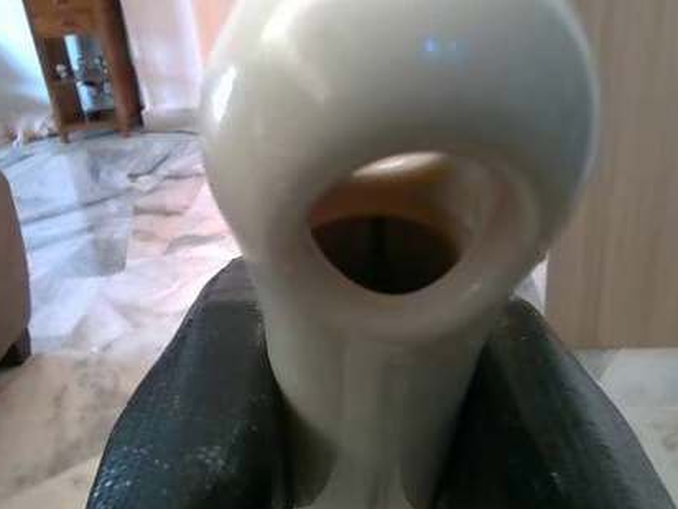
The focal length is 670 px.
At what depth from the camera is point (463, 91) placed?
0.229ft

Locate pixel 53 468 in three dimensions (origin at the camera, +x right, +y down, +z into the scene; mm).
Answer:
(-515, 386, 1189)

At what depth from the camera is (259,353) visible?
6.8cm

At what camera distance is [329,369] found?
6.2 centimetres

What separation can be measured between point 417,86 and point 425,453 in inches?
1.53

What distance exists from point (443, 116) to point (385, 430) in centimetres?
3.3

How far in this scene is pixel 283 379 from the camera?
0.07 meters

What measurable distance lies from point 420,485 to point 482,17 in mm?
52

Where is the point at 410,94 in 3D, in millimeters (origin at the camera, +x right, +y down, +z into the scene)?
(7, -17, 69)

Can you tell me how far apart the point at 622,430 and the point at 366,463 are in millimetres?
28

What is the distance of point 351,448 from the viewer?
0.222ft

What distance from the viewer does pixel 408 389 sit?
2.44 inches

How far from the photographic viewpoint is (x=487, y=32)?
0.225ft

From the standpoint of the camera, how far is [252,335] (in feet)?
0.23
